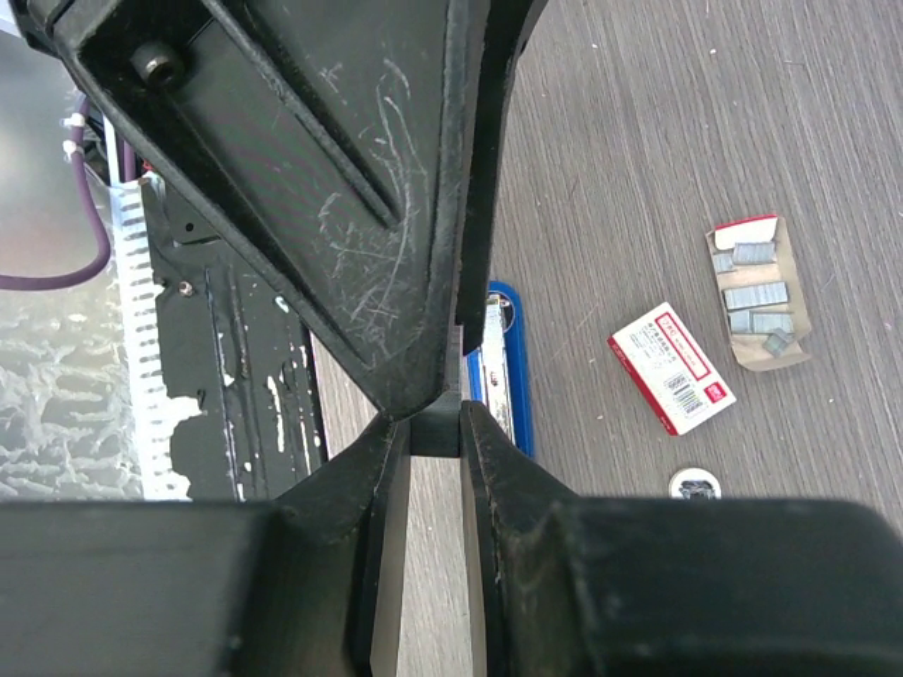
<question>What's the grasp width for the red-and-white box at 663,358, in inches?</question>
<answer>approx. 1.6 in</answer>
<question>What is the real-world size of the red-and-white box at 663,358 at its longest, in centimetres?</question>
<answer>approx. 6.6 cm</answer>
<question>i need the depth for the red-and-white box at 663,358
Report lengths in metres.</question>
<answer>approx. 0.316 m</answer>
